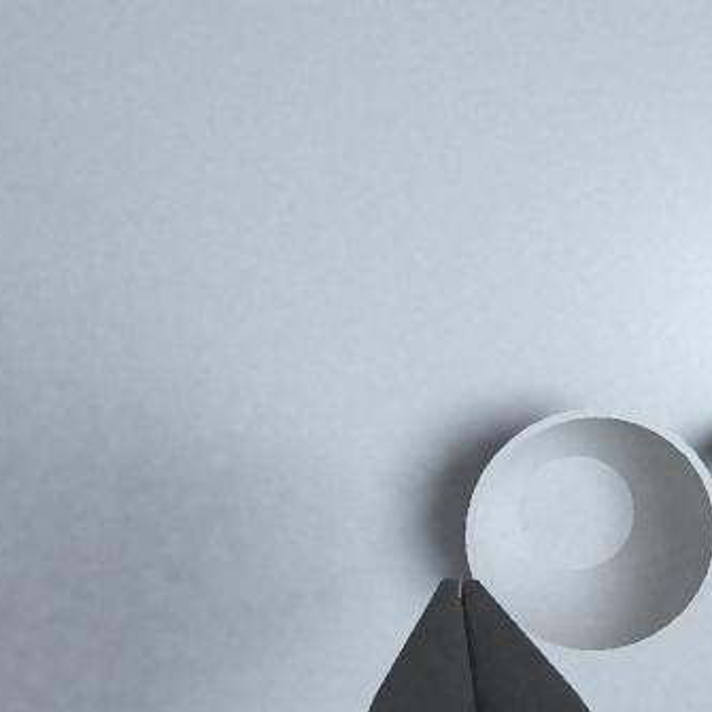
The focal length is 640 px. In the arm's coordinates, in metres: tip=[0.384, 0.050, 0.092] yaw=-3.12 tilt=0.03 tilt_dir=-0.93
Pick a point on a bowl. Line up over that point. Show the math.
Bowl: pixel (596, 532)
Going straight down, the gripper lands at: (452, 516)
Offset right in the image: about 0.053 m
Offset up in the image: about -0.003 m
Image right, in the arm's axes = (cos(yaw), sin(yaw)) = (cos(-3.12), sin(-3.12)) = (-1.000, -0.022)
Image up, in the arm's axes = (-sin(yaw), cos(yaw)) = (0.022, -1.000)
Move = offset right * image right + offset up * image up = 0.053 * (-1.000, -0.022) + (-0.003) * (0.022, -1.000) = (-0.053, 0.002) m
Goal = tip + move = (0.384, 0.050) + (-0.053, 0.002) = (0.331, 0.052) m
Length of the move = sqrt((-0.053)^2 + 0.002^2) = 0.053 m
Lined up before moving (within 0.02 m)? 0.053 >= 0.02, so no
